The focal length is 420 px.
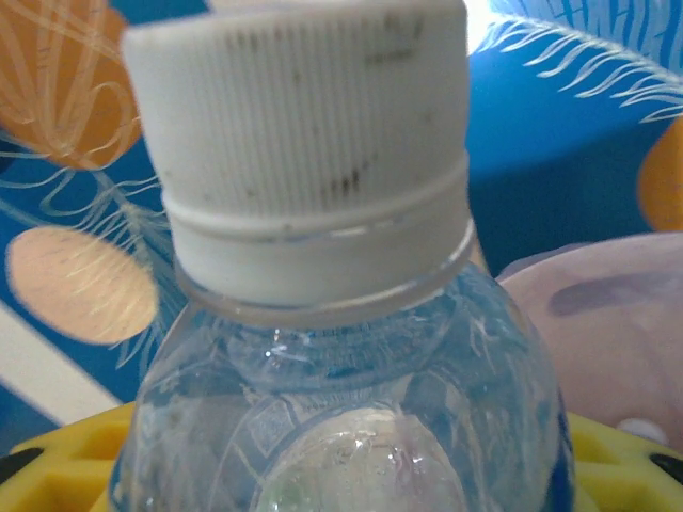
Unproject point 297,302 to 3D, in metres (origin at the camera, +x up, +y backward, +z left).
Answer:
(-0.008, -0.076, 0.008)

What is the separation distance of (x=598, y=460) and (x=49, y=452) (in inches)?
4.13

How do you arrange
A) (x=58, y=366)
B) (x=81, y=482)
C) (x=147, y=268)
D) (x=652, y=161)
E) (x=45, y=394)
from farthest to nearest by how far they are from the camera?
(x=45, y=394)
(x=58, y=366)
(x=147, y=268)
(x=652, y=161)
(x=81, y=482)

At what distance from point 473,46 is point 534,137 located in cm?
9.3

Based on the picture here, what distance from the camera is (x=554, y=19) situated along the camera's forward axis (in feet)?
0.99

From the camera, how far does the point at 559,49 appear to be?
312 millimetres

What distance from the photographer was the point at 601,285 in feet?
0.90

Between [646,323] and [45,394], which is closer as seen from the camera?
[646,323]

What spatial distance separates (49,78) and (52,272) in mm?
220

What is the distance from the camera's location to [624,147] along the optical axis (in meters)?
0.35

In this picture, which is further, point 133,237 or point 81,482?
point 133,237

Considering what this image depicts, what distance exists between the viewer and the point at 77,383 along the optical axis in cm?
58.0

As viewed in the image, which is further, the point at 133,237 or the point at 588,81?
the point at 133,237

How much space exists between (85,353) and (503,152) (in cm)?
55.0

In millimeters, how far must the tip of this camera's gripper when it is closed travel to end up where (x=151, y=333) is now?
483

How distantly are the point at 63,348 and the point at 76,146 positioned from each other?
29.6 cm

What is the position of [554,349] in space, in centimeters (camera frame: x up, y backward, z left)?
(-6.9, -30.6, -15.8)

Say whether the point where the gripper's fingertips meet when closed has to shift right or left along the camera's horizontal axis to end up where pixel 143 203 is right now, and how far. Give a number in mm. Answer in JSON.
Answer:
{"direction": "left", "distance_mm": 194}

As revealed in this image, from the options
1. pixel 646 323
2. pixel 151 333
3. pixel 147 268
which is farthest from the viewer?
pixel 151 333

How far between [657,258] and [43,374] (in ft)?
2.30

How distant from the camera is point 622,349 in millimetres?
299

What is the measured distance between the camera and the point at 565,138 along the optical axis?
0.35m

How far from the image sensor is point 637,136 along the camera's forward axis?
13.56 inches

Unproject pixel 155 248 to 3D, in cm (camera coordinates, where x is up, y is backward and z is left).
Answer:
(0.8, -43.9, 19.3)

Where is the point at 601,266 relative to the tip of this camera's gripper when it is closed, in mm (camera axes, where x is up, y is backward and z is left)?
(27, -174, -167)

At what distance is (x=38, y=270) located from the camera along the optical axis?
18.31 inches

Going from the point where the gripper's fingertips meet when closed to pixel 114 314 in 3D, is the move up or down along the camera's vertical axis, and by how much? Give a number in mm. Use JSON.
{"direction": "down", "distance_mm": 36}
